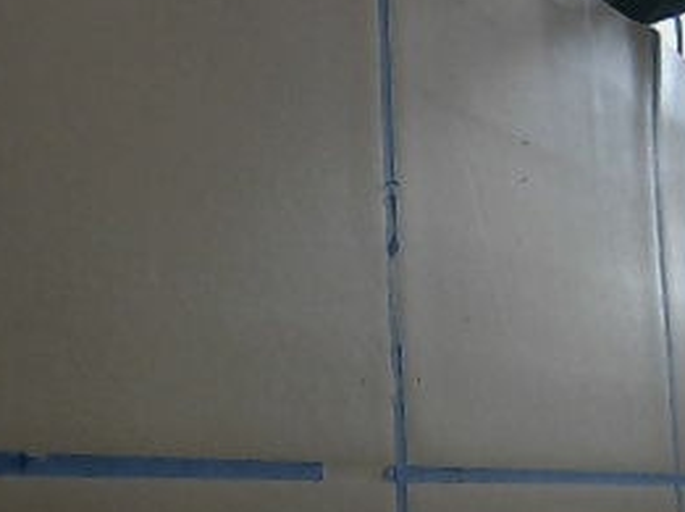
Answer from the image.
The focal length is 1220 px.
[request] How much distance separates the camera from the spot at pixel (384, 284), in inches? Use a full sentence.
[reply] Seen from the camera, the spot at pixel (384, 284) lies at a depth of 28.3 inches.
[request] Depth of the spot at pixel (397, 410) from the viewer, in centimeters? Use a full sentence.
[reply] The range from the camera to the spot at pixel (397, 410) is 70.7 centimeters.
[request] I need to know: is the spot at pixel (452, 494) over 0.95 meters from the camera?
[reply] no
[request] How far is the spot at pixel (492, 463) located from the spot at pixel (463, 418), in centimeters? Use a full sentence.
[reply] The straight-line distance between the spot at pixel (492, 463) and the spot at pixel (463, 418) is 4.1 centimeters.
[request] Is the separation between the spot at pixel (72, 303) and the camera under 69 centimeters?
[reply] yes
